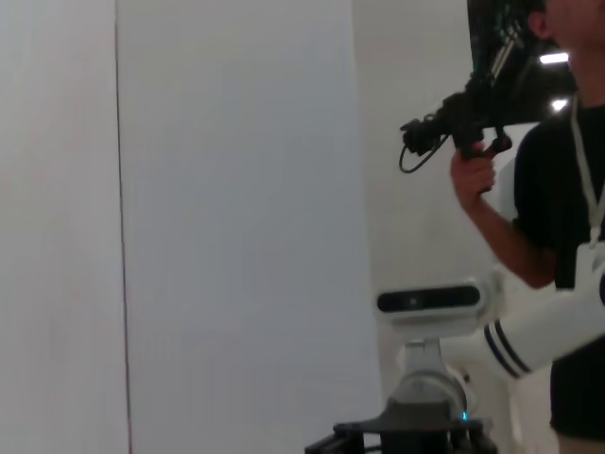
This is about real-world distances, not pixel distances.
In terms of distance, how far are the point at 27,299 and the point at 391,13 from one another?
56.34 inches

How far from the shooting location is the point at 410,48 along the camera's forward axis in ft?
5.673

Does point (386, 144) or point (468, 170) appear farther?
point (386, 144)

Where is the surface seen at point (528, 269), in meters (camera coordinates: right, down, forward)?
(0.425, 0.072, 1.059)

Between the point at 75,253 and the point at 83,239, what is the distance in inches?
1.07

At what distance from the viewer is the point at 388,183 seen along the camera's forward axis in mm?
1674

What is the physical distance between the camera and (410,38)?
1733 mm

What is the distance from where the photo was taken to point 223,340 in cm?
85.4

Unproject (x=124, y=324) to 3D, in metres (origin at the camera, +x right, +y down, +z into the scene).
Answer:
(-0.253, 0.140, 0.852)

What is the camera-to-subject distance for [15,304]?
639mm

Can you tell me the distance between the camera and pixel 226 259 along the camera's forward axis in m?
0.865

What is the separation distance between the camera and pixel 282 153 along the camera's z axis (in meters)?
0.881

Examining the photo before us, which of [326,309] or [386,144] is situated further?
[386,144]

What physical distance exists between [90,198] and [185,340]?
24.6cm

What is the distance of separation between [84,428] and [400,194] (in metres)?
1.147

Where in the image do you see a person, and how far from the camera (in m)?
(553, 189), 0.983 m

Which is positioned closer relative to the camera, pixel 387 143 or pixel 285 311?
pixel 285 311

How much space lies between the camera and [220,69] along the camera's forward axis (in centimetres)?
89.7
